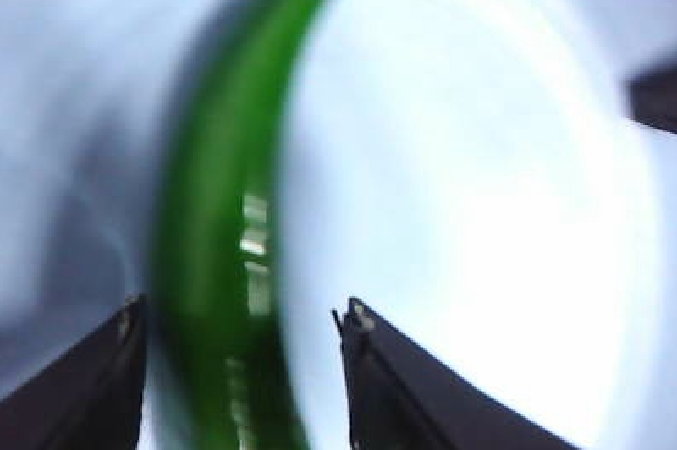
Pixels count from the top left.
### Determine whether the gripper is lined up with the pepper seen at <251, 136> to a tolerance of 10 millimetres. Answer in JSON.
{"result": false}

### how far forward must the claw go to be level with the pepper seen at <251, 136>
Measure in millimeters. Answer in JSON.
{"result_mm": 17}

